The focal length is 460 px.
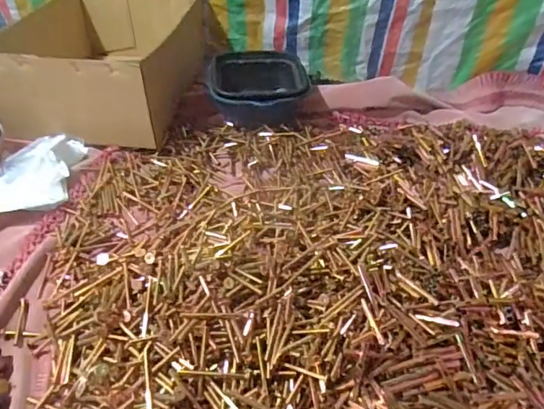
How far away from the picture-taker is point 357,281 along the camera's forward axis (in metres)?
0.54

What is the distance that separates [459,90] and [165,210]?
28.51 inches

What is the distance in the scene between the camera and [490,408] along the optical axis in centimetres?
48.6

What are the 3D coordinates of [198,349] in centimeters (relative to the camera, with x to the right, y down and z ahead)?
(-7.5, 14.7, 46.7)

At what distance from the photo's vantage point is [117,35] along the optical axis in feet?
3.49

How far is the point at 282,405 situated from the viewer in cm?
45.3

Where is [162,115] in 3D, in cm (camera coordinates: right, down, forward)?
(-19.0, -15.5, 79.8)

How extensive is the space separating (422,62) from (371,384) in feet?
2.48

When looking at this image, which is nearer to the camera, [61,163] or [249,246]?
[249,246]

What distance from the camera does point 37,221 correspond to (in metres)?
0.69

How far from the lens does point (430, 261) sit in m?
0.62

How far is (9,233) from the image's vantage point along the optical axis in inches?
26.26

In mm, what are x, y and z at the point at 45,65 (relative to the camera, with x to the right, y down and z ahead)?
(-349, -215, 711)

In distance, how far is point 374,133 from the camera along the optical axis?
0.84 m

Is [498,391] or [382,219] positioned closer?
[498,391]

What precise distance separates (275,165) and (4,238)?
0.43m

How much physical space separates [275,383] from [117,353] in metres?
0.17

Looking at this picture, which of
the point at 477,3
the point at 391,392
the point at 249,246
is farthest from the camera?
the point at 477,3

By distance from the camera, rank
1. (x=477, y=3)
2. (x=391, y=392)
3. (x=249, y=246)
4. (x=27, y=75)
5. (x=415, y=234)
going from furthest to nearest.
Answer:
1. (x=477, y=3)
2. (x=27, y=75)
3. (x=415, y=234)
4. (x=249, y=246)
5. (x=391, y=392)

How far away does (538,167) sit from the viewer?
2.545ft

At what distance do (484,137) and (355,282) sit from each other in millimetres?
429

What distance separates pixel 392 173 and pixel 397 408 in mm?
389

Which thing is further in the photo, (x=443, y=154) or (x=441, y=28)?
(x=441, y=28)
